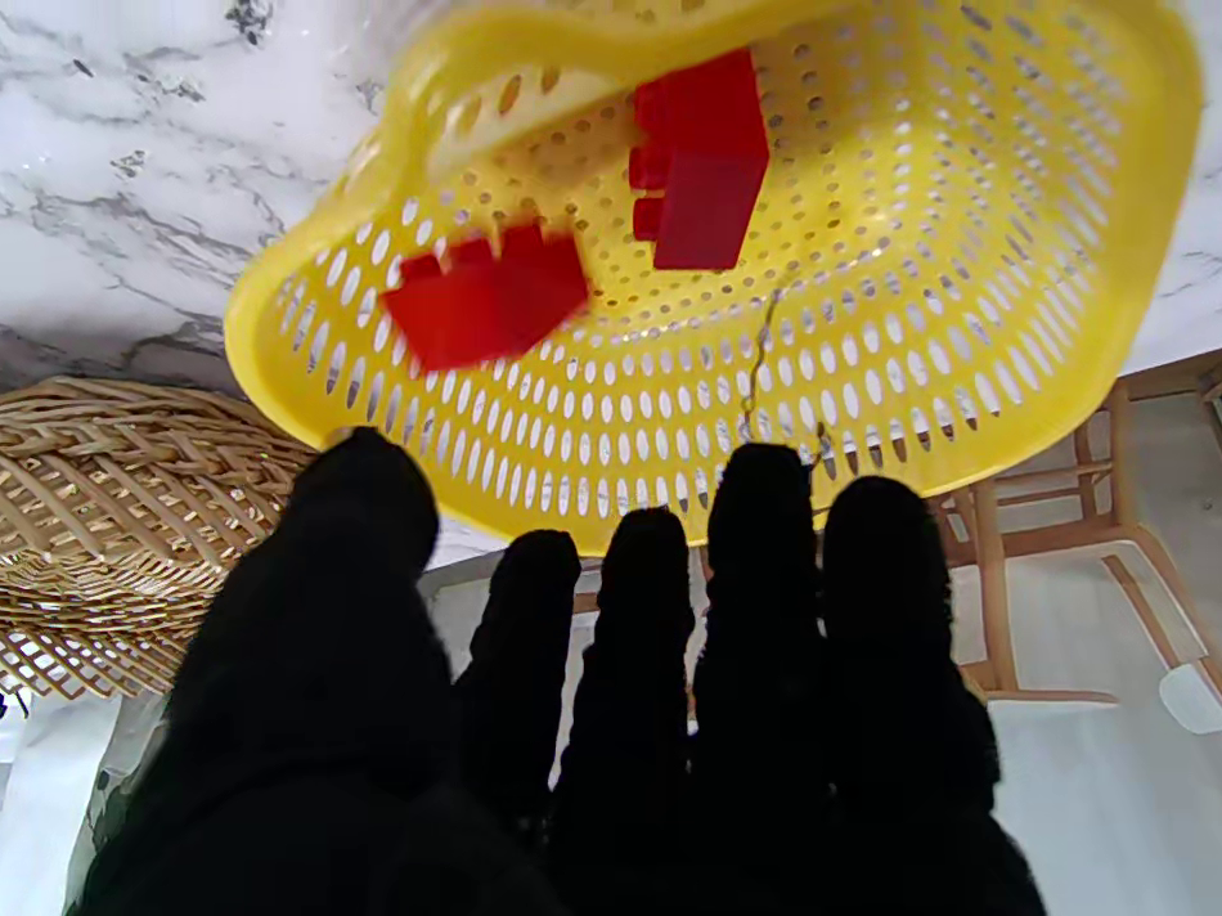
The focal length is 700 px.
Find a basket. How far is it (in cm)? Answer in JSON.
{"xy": [949, 259], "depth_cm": 18.6}
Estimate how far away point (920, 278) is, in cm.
19.6
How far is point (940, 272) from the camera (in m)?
0.19
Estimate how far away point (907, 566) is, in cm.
11.3
